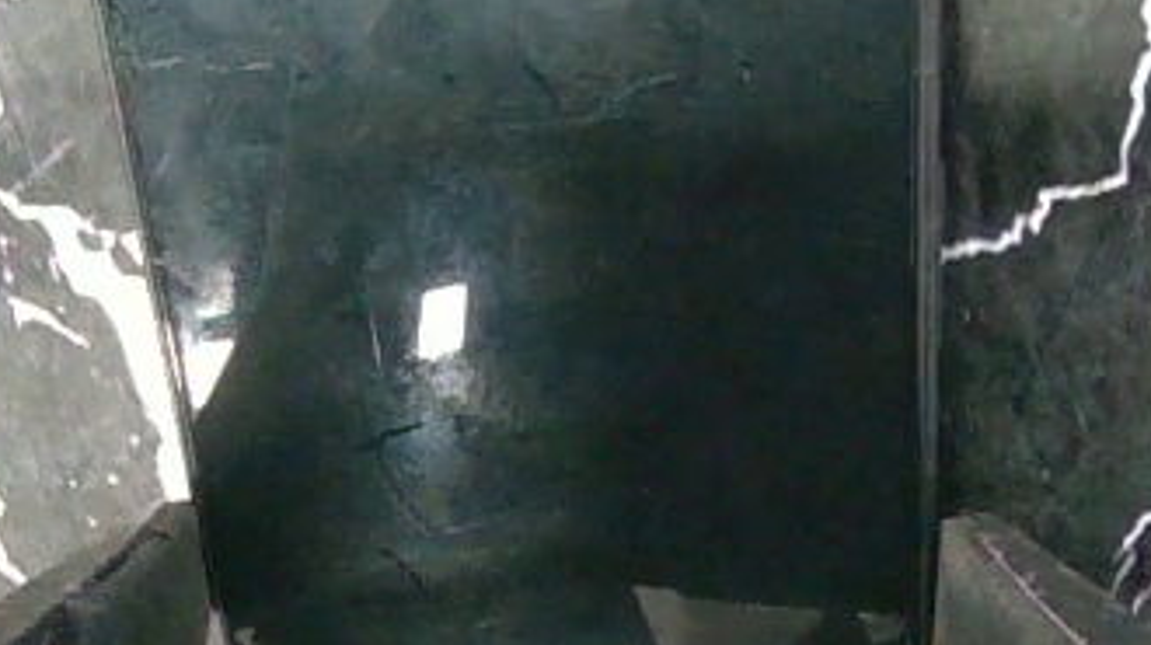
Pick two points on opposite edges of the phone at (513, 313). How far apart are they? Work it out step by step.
True span ≈ 7.1 cm
Endpoints: (164, 319), (928, 306)
Span in pixels = sqrt((928 - 164)^2 + (319 - 306)^2) = 764 px
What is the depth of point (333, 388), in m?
0.143
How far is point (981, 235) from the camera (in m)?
0.138
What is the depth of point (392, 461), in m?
0.146
